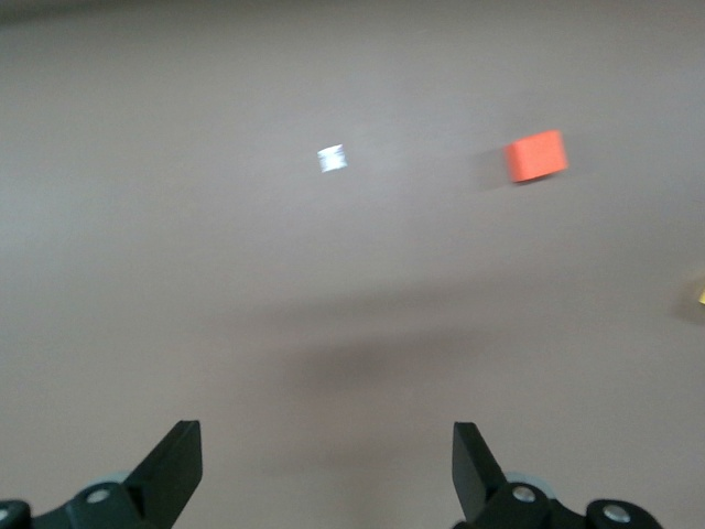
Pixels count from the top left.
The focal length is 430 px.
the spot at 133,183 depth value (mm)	583
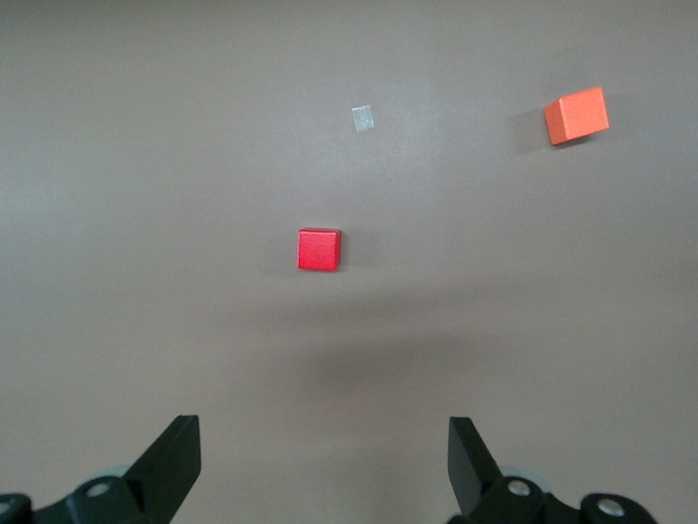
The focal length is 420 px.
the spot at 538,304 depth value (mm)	565
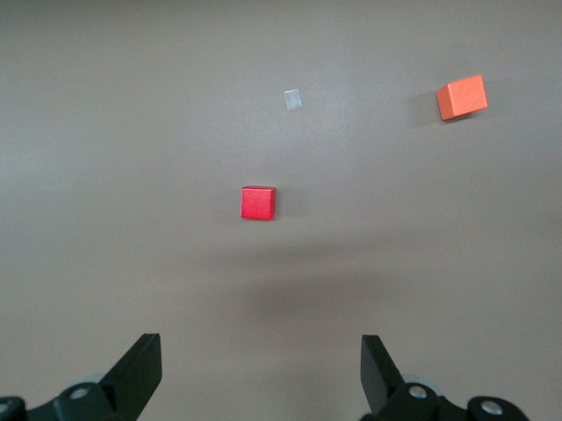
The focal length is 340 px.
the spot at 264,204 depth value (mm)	532
